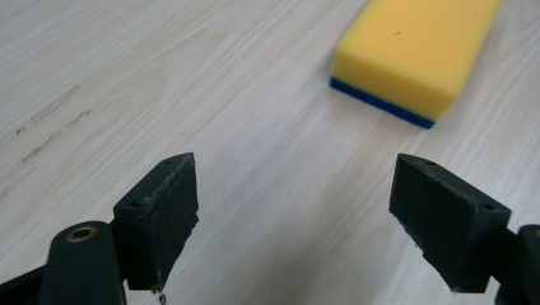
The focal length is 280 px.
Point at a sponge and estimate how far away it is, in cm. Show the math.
Location: (413, 51)
Edges: (357, 17), (470, 68)
Apparent size = sqrt((470 - 357)^2 + (68 - 17)^2) = 124 px
True size ≈ 6.7 cm
Depth = focal length * true size / apparent size = 280 * 6.7 / 124 = 15.1 cm
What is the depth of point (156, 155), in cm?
17.5
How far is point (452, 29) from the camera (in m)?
0.155
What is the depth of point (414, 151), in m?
0.163
